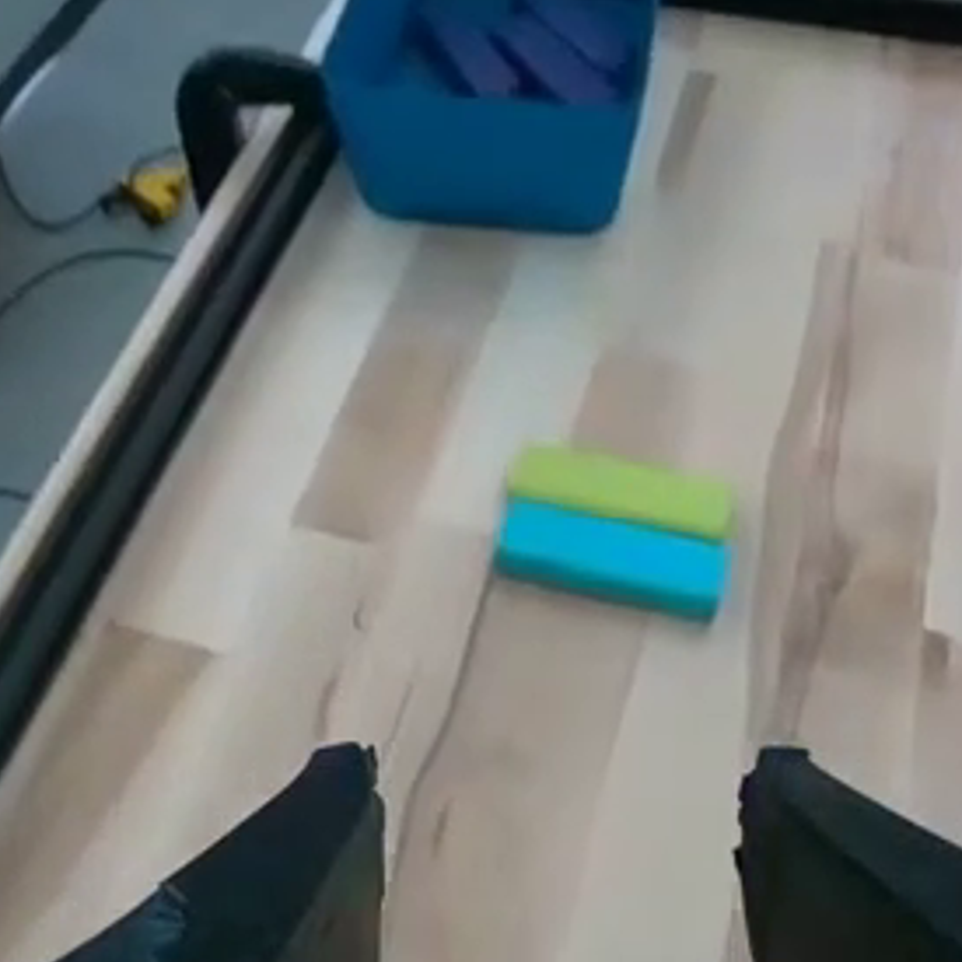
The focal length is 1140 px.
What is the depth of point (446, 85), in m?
0.528
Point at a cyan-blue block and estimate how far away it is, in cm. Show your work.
Position in the image: (610, 557)
Edges: (503, 534), (721, 585)
Apparent size = sqrt((721 - 503)^2 + (585 - 534)^2) = 224 px
Physical size: about 7.4 cm
Depth = focal length * physical size / apparent size = 1140 * 7.4 / 224 = 37.7 cm
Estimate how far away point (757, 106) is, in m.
0.514
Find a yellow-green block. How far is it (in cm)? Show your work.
Position in the image: (596, 484)
Edges: (515, 465), (730, 515)
Apparent size = sqrt((730 - 515)^2 + (515 - 465)^2) = 221 px
Physical size: about 7.6 cm
Depth = focal length * physical size / apparent size = 1140 * 7.6 / 221 = 39.2 cm
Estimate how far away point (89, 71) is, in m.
1.944
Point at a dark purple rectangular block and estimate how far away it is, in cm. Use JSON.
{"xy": [463, 47], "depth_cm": 52.4}
